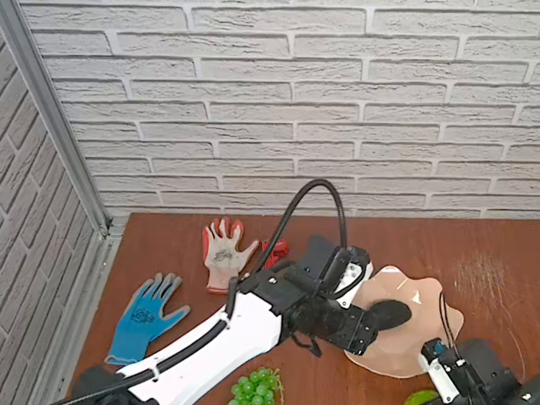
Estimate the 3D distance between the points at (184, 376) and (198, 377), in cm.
1.9
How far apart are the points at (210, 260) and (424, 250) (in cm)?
48.5
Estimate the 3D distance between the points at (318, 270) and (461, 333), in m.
0.43
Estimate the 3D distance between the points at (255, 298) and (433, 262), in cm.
66.6
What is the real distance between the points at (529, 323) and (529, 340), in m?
0.04
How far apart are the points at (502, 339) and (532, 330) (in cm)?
7.0
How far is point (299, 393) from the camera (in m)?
0.96
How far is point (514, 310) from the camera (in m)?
1.09
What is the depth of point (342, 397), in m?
0.96
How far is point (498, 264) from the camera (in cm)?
118.0
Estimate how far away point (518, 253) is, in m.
1.21
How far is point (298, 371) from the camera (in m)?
0.97
